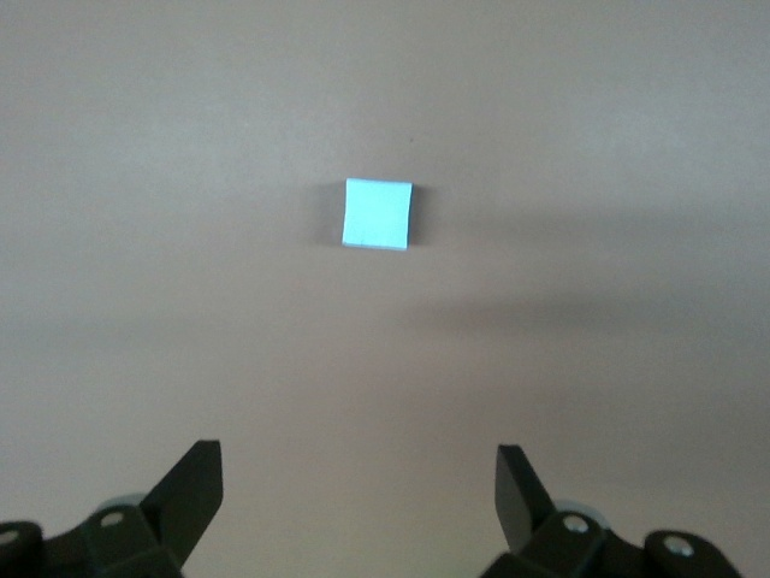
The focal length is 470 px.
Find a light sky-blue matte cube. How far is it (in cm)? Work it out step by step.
Location: (375, 204)
Endpoints: (374, 247), (379, 180)
Size in pixels = sqrt((379 - 374)^2 + (247 - 180)^2) = 67 px
Actual size ≈ 6.1 cm
Depth = focal length * actual size / size in pixels = 470 * 6.1 / 67 = 42.8 cm
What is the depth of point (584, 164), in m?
0.46
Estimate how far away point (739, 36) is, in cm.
43.2
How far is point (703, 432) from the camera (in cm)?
52.3
